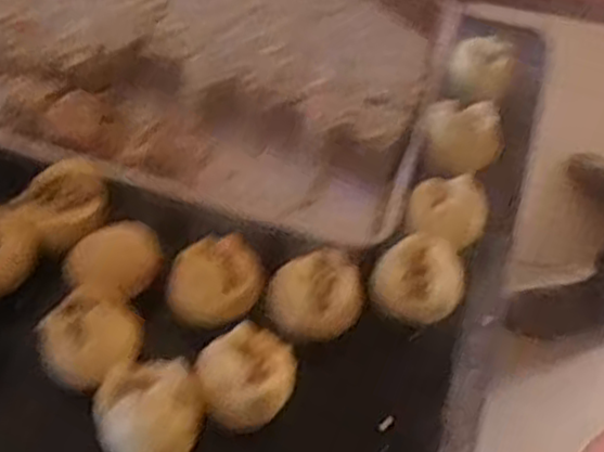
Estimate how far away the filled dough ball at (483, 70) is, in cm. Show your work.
Edge pixels: (446, 67), (514, 67)
Real size ≈ 7.5 cm
Apparent size = 514 - 446 = 68 px
Focal length ≈ 790 px
Depth = focal length * real size / apparent size = 790 * 7.5 / 68 = 87.1 cm
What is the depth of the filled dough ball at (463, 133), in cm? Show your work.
Edge pixels: (425, 138), (502, 138)
Real size ≈ 8.0 cm
Apparent size = 502 - 425 = 77 px
Depth = focal length * real size / apparent size = 790 * 8.0 / 77 = 82.1 cm
